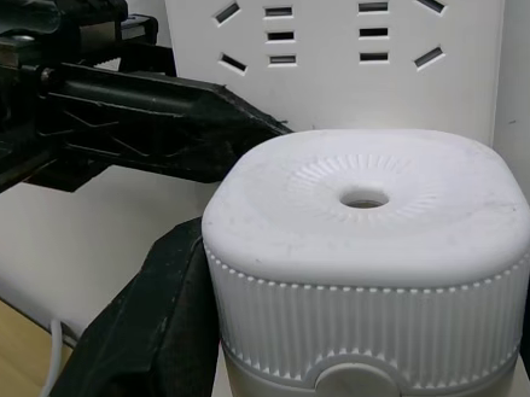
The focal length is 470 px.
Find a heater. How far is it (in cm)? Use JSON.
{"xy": [366, 247], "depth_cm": 6.7}
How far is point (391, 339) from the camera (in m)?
0.068
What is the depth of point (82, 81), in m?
0.125
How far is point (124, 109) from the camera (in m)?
0.121
